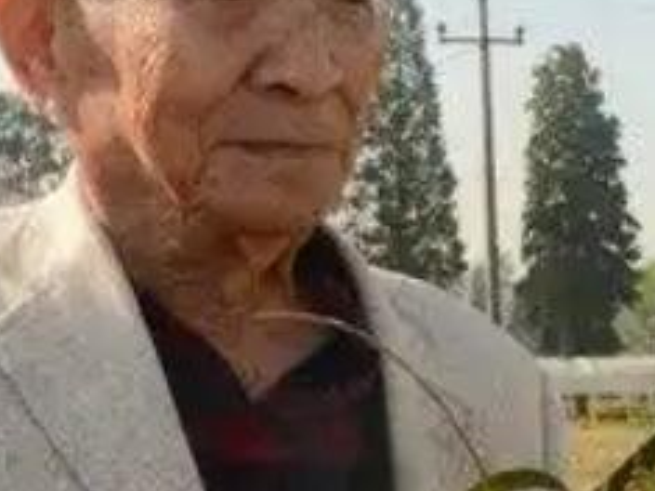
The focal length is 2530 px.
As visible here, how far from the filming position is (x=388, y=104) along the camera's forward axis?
160 feet

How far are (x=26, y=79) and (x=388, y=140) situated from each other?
4763 cm

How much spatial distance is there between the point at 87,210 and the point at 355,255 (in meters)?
0.24

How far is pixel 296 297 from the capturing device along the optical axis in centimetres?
202

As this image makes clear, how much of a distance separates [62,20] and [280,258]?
25 cm

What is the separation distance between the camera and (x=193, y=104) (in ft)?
6.00

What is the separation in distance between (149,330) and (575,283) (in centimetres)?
5386

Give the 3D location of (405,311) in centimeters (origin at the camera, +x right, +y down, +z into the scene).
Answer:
(6, 5, 207)

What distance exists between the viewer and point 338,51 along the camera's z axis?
1828 mm

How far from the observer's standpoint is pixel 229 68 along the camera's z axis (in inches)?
71.5

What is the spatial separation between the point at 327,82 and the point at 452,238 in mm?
49379

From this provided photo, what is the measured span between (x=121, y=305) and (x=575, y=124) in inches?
2131

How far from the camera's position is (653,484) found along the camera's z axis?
5.68 feet

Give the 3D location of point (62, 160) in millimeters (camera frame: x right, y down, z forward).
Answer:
(-231, -74, 2204)

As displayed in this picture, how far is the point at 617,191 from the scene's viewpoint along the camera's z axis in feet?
183

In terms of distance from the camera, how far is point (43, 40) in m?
1.96

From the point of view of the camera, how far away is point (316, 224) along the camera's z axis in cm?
194

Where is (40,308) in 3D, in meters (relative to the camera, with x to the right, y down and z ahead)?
(-0.22, 0.05, 1.90)
